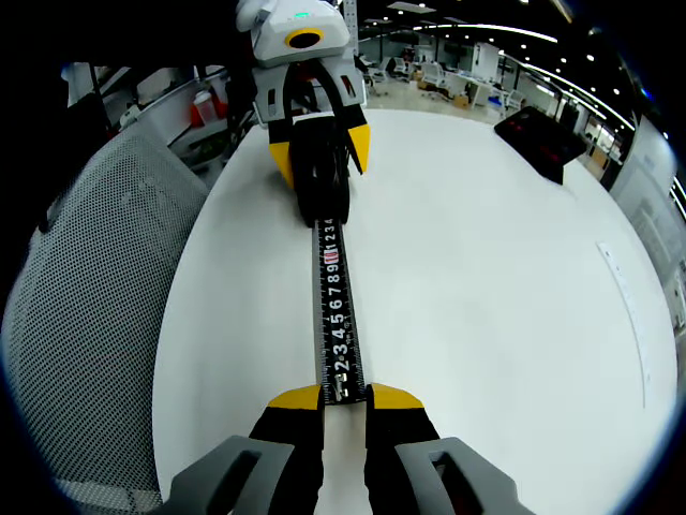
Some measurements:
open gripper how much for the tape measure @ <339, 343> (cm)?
2.4cm
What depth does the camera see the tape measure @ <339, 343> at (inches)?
5.2in
